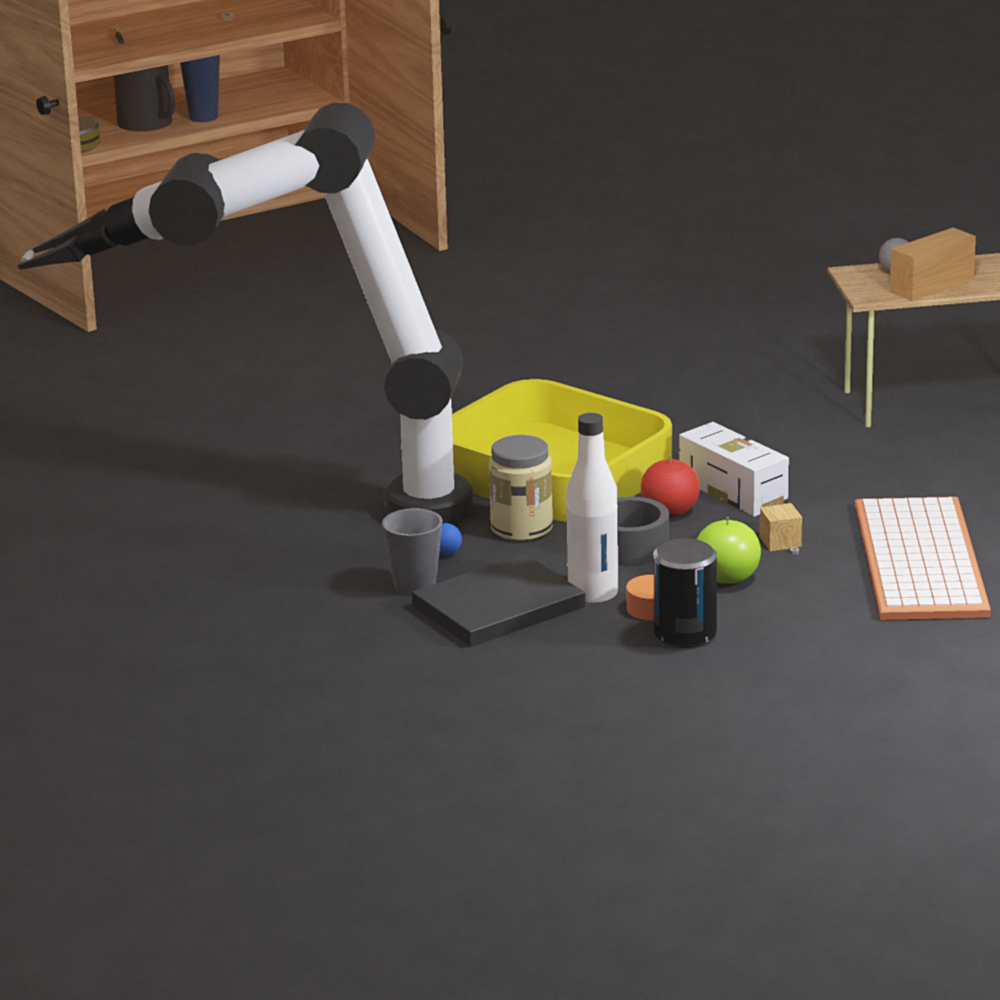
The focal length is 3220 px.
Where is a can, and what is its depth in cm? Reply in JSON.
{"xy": [685, 592], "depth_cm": 373.0}
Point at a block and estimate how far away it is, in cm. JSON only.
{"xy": [932, 264], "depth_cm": 421.9}
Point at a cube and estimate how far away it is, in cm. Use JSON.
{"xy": [780, 527], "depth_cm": 397.2}
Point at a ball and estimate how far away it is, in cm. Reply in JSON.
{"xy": [449, 540], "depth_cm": 397.0}
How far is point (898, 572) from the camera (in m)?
3.887
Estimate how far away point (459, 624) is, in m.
3.789
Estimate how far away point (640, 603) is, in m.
3.823
